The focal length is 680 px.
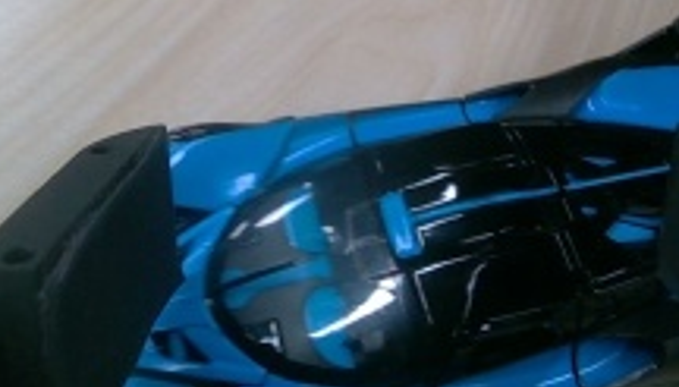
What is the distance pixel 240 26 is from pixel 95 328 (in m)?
0.118

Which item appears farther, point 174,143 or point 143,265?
point 174,143

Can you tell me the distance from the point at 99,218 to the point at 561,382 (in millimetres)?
78

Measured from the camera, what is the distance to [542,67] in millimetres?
178

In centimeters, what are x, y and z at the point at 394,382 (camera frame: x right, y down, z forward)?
(0.9, 2.9, 11.1)

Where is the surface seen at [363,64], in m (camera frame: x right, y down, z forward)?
(0.006, -0.033, 0.173)

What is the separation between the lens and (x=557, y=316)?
113mm

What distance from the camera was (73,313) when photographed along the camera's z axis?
70 millimetres

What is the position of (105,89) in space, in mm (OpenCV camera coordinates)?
(-57, -25, 164)

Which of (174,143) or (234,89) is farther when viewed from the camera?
(234,89)

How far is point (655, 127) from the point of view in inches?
5.28

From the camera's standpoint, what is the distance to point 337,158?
128mm

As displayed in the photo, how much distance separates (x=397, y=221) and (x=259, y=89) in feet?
0.224

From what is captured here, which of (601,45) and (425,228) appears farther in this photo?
(601,45)

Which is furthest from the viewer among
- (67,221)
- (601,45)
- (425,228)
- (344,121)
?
(601,45)

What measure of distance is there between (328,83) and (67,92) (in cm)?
6.3

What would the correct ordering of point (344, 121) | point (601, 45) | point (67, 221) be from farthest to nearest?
point (601, 45) > point (344, 121) > point (67, 221)

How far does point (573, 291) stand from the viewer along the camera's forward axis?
11.3 cm

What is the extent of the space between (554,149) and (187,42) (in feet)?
0.319

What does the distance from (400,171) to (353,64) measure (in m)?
0.061

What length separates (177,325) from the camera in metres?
0.116

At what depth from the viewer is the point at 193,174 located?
127mm

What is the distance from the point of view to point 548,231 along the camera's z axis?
0.114m
